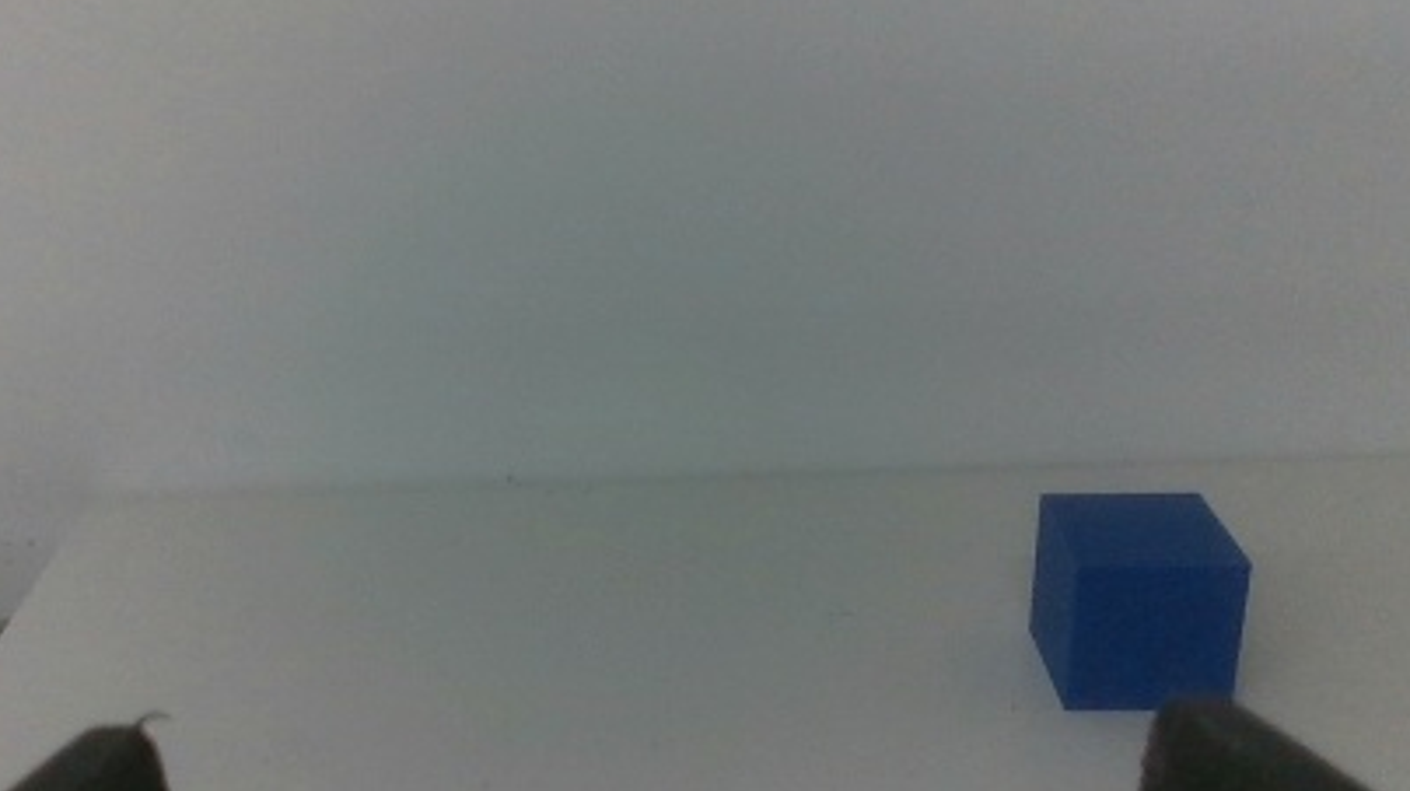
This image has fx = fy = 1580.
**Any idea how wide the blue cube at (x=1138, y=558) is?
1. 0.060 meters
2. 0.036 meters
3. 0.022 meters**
1

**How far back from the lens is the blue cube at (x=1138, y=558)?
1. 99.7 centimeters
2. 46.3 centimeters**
2

